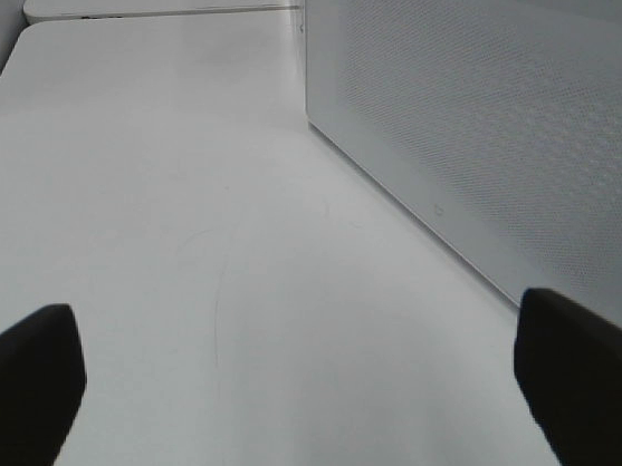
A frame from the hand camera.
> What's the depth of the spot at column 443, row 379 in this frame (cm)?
That's 37.7cm.
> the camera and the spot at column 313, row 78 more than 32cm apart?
Yes.
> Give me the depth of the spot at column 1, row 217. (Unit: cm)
Somewhere near 47.3cm.
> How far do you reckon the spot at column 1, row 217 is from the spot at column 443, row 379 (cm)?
They're about 38.4cm apart.
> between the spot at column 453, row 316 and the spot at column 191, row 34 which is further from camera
The spot at column 191, row 34.
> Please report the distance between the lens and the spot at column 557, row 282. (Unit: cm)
The camera is 35.3cm from the spot at column 557, row 282.
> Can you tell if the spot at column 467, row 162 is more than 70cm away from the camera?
No.
